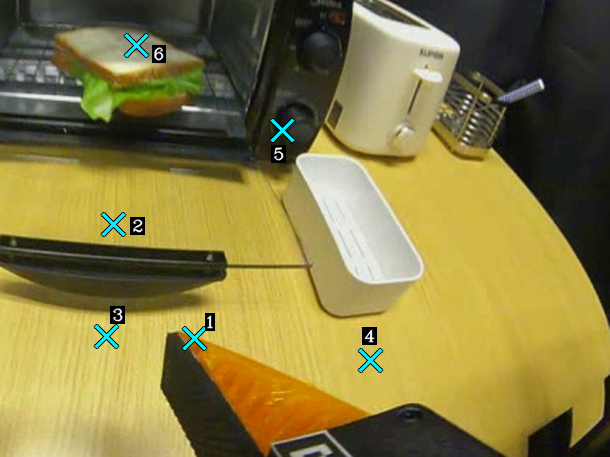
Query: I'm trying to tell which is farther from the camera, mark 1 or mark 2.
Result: mark 2
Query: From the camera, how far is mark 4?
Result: 30.7cm
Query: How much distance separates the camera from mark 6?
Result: 34.4cm
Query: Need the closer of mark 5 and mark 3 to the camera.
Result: mark 3
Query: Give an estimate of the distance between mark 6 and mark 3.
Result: 27.7cm
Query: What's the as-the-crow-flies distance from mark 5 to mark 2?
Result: 16.4cm
